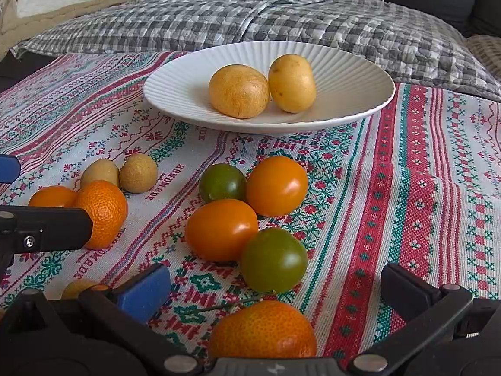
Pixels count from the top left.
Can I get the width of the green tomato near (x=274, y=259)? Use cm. Probably around 3.0cm.
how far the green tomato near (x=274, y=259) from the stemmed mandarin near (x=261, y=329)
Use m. It comes to 0.041m.
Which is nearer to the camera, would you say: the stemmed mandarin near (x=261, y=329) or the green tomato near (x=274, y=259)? The stemmed mandarin is closer.
